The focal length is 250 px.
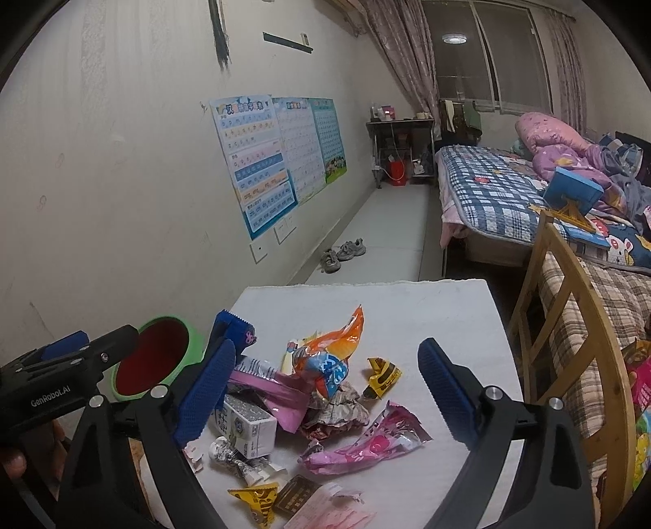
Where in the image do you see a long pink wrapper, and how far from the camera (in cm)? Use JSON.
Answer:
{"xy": [365, 444], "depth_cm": 23.0}

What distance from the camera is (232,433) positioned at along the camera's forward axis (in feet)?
0.776

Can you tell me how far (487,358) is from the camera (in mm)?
303

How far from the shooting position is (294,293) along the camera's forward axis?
529mm

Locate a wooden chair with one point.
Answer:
(569, 326)

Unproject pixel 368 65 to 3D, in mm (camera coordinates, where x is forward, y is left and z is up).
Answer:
(2086, -482, 2382)

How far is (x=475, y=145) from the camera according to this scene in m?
2.122

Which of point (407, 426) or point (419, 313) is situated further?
point (419, 313)

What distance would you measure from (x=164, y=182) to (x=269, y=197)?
51.5 centimetres

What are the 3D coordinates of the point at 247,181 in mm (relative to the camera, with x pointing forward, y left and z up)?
(916, 309, 370)

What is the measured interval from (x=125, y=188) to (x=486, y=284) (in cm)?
89.1

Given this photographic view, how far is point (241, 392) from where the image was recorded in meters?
0.295

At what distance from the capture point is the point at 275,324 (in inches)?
18.18

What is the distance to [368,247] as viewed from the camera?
1.535m

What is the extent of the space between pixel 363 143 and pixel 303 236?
1.460 metres

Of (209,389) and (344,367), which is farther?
(344,367)

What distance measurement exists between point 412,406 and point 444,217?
1.995 ft

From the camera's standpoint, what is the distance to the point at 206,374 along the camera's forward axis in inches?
3.28

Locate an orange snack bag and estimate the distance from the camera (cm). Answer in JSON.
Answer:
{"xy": [329, 353], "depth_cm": 24.6}

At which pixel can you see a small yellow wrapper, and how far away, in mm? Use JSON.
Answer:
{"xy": [382, 377], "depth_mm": 287}

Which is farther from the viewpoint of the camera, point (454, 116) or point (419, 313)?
point (454, 116)
